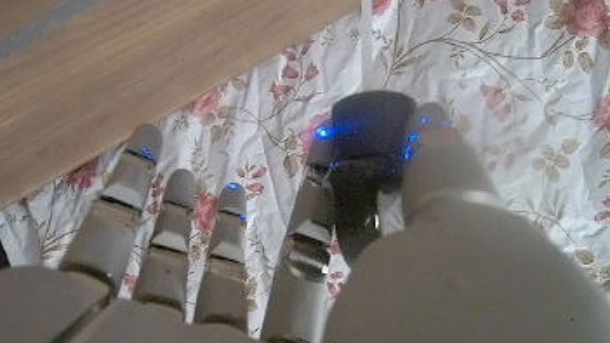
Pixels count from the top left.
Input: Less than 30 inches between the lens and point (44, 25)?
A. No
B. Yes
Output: B
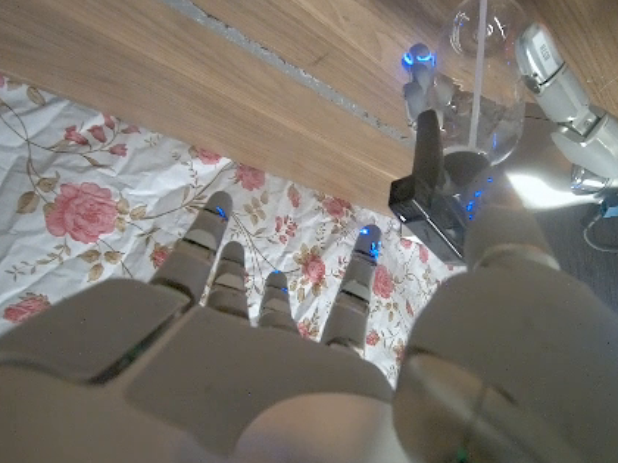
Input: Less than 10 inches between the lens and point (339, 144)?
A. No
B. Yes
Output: A
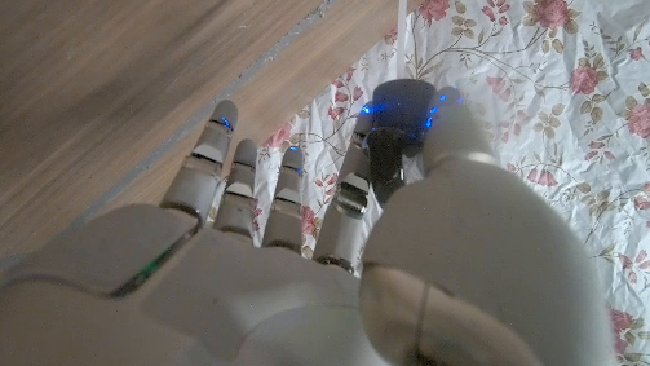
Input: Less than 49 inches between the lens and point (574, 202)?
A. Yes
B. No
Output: A
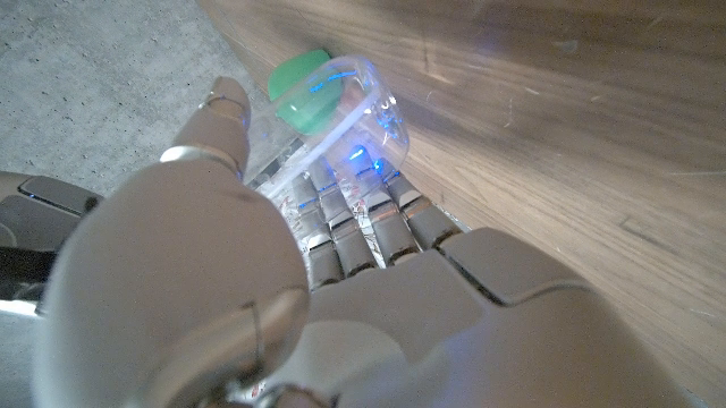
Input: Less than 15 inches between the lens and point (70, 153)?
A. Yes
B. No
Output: B
